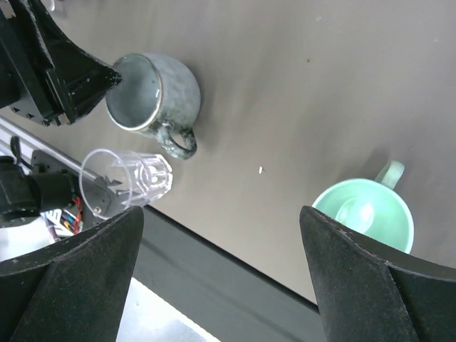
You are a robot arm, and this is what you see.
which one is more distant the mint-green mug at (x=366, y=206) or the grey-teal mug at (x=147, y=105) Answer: the grey-teal mug
